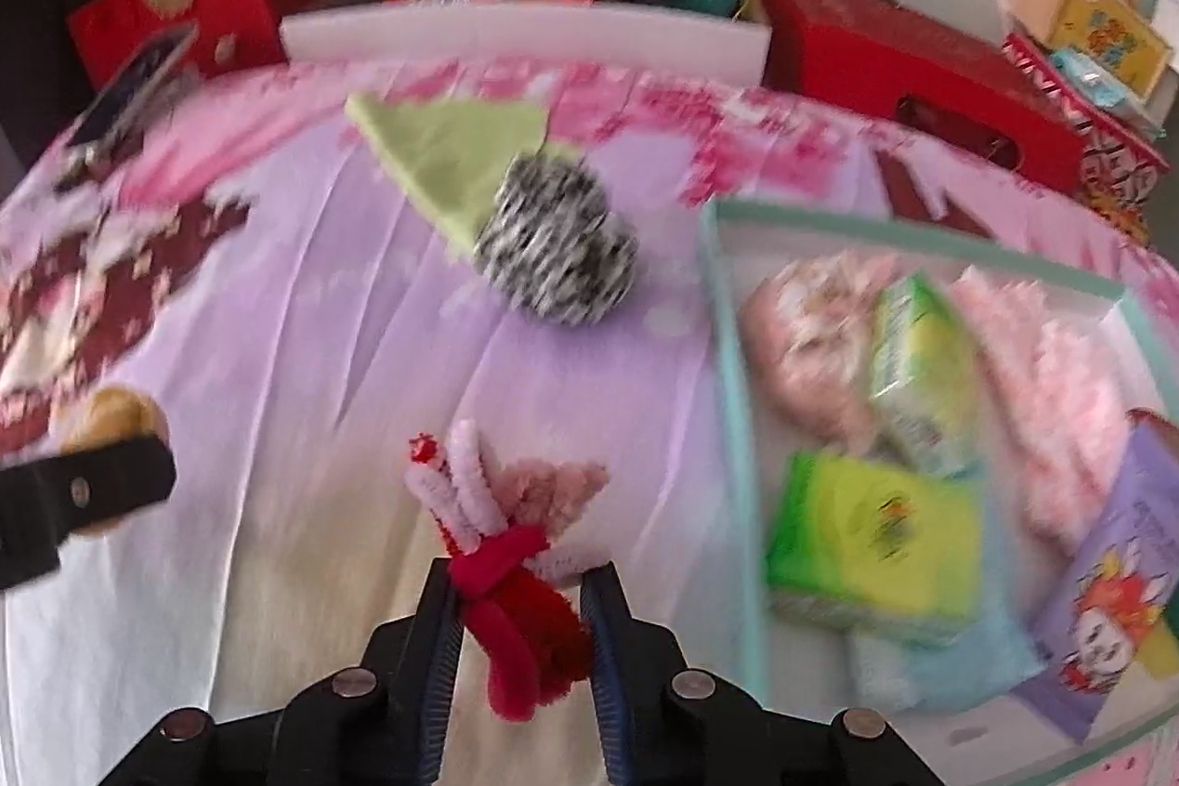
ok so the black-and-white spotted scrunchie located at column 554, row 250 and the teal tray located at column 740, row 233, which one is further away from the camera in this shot teal tray
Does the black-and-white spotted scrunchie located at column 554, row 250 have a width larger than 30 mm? Yes.
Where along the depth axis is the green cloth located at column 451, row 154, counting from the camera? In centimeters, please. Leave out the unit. 28.3
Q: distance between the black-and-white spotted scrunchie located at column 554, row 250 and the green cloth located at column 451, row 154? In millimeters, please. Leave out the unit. 146
